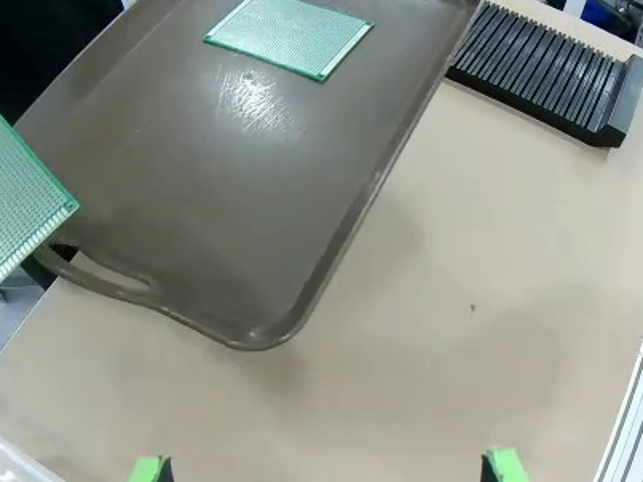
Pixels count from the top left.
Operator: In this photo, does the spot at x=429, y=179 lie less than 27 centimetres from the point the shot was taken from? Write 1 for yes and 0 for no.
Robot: 0
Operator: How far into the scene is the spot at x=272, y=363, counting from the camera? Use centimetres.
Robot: 54.6 centimetres
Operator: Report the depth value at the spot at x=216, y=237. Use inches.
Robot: 14.5 inches
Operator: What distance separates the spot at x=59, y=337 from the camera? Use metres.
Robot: 0.563 metres
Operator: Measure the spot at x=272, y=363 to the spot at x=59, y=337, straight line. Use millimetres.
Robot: 232 millimetres
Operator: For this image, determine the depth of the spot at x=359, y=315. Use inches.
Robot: 22.4 inches
